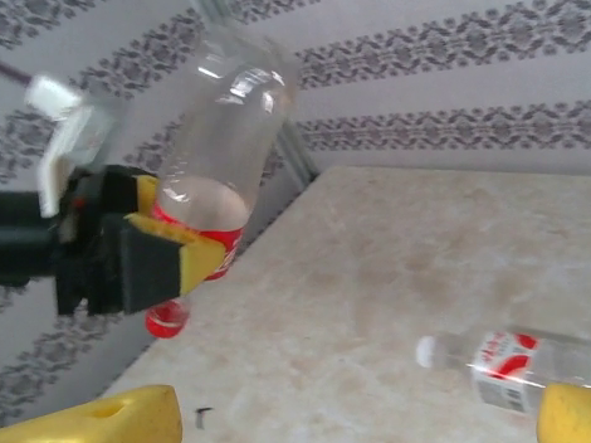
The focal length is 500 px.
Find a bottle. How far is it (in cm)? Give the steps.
Pixel: (243, 81)
Edges: (177, 136), (263, 168)
Size in pixels = √((263 - 177)² + (168 - 136)²) = 92 px
Actual size ≈ 5.8 cm
Distance from the camera = focal length · actual size / size in pixels = 500 · 5.8 / 92 = 31.5 cm
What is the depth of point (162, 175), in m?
0.323
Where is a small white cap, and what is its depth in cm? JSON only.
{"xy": [424, 354], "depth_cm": 49.0}
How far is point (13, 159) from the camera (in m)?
0.671
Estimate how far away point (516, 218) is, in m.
0.647
